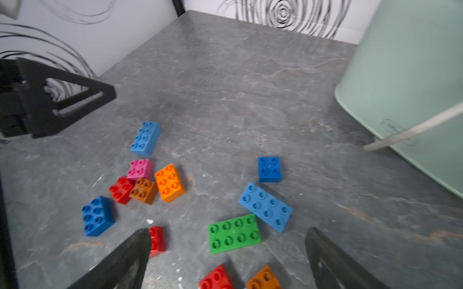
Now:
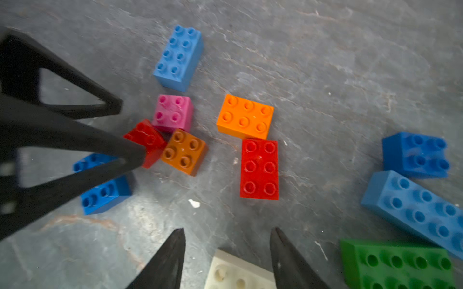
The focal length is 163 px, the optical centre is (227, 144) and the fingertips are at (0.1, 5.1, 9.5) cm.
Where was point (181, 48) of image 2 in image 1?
[145, 133]
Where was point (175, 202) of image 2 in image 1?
[138, 223]
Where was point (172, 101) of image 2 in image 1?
[138, 163]
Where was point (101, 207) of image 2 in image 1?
[95, 230]
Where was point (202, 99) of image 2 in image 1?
[158, 158]
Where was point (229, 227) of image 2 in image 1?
[168, 232]
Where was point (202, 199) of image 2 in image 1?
[155, 218]
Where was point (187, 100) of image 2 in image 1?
[147, 160]
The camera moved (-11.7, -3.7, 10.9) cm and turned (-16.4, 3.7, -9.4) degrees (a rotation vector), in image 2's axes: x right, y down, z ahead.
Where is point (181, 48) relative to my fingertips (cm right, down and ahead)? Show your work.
In image 1: (145, 133)
Lens distortion: small
Without the rotation = (145, 133) rotated by (16.4, -3.7, 9.4) degrees = (132, 66)
Parallax in x = 132 - 181 = -49 px
Pixels from centre = 132 - 227 = -95 px
Depth = (focal length · move right - pixels from centre · move ahead) / parallax = (163 · (-11.7) - (-95) · 10.9) / (-49) = (-1907.1 - (-1035.5)) / (-49) = -871.6 / (-49) = 17.8 cm
Right of the camera ≈ -5.0 cm
Down from the camera ≈ -9.8 cm
Offset = (right, down, depth) - fingertips = (-5.0, -9.8, 17.8) - (0.1, 5.1, 9.5) = (-5.1, -14.9, 8.3) cm
If I closed now, would that point be between the fingertips? no
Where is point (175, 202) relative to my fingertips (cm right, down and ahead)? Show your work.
In image 1: (138, 223)
Lens distortion: small
Without the rotation = (138, 223) rotated by (16.4, -3.7, 9.4) degrees = (124, 158)
Parallax in x = 124 - 175 = -51 px
Pixels from centre = 124 - 227 = -103 px
Depth = (focal length · move right - pixels from centre · move ahead) / parallax = (163 · (-11.7) - (-103) · 10.9) / (-51) = (-1907.1 - (-1122.7)) / (-51) = -784.4 / (-51) = 15.4 cm
Right of the camera ≈ -4.9 cm
Down from the camera ≈ 5.2 cm
Offset = (right, down, depth) - fingertips = (-4.9, 5.2, 15.4) - (0.1, 5.1, 9.5) = (-5.0, 0.1, 5.9) cm
If I closed now, would that point be between the fingertips? no
